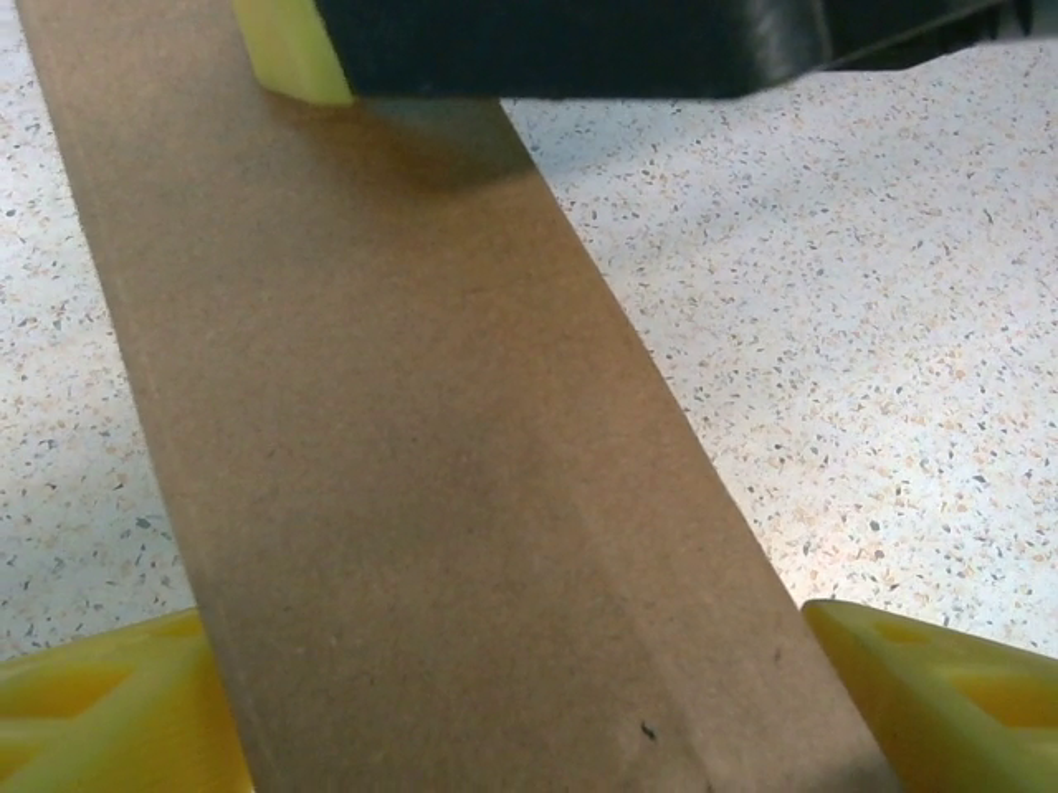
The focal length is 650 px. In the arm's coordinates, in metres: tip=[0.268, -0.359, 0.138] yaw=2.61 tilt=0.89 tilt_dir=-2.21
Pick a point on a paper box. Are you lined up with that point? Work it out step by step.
Paper box: at (415, 413)
Going straight down, the gripper lands at: (537, 631)
Gap right in the image ≈ -0.017 m
Gap up in the image ≈ 0.021 m
Image right, in the arm's axes = (cos(yaw), sin(yaw)) = (cos(2.61), sin(2.61)) = (-0.862, 0.507)
Image up, in the arm's axes = (-sin(yaw), cos(yaw)) = (-0.507, -0.862)
Move = gap right × image right + gap up × image up = -0.017 × (-0.862, 0.507) + 0.021 × (-0.507, -0.862) = (0.004, -0.027) m
Target = tip + move = (0.268, -0.359) + (0.004, -0.027) = (0.272, -0.386) m
Length of the move = √(0.004² + (-0.027)²) = 0.027 m
Lined up (within 0.02 m)? 0.027 ≥ 0.02, so no
